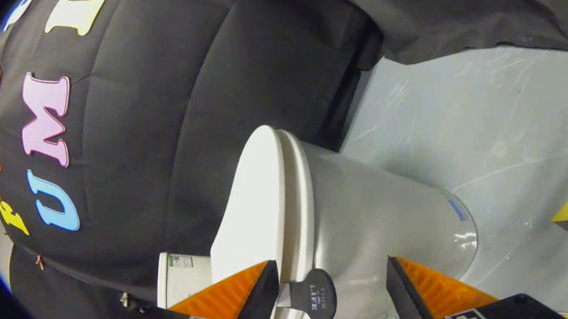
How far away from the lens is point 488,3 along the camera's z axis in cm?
28.7

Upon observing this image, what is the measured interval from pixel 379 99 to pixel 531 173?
537mm

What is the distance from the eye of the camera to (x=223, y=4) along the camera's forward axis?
0.544 m

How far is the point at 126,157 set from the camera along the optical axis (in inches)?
27.99

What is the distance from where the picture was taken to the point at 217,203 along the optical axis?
886 mm

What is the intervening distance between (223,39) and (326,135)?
511mm

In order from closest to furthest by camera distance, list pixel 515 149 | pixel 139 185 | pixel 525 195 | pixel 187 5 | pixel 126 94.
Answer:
pixel 525 195 < pixel 515 149 < pixel 187 5 < pixel 126 94 < pixel 139 185

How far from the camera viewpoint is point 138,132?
2.225 feet

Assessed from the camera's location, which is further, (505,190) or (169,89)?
(169,89)

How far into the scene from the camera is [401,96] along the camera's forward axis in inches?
25.46

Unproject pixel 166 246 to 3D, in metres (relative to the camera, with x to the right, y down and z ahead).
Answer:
(-0.536, 0.425, 0.955)

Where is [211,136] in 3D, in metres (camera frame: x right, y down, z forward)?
(-0.224, -0.079, 0.744)

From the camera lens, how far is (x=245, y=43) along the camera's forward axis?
618mm

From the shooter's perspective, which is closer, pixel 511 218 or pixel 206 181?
pixel 511 218

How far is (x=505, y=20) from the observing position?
278 mm

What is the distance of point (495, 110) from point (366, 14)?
556 millimetres

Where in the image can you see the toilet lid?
(252,205)

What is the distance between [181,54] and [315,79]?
1.339ft
